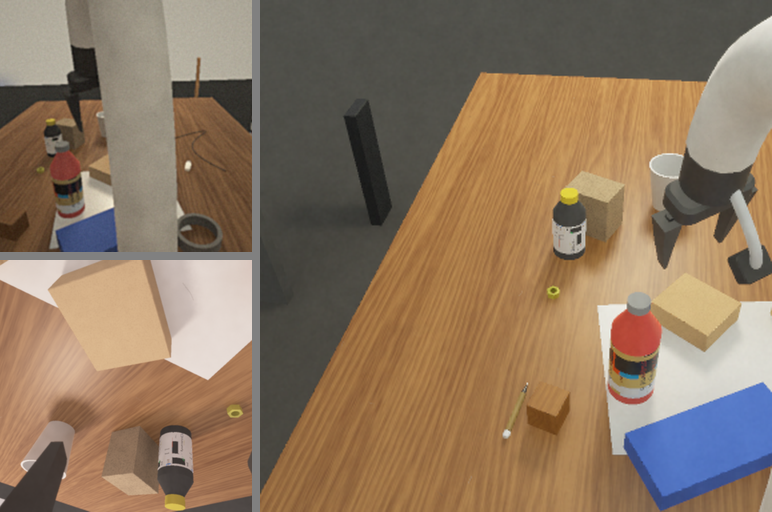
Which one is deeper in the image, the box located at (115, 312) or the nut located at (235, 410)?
nut

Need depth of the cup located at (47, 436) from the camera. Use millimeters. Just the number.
415

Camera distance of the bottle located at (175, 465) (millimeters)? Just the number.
340

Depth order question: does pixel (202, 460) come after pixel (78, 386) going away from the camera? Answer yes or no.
yes

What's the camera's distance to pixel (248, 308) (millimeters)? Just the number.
224

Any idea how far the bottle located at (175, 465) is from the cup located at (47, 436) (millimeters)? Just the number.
235

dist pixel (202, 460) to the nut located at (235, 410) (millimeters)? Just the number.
187

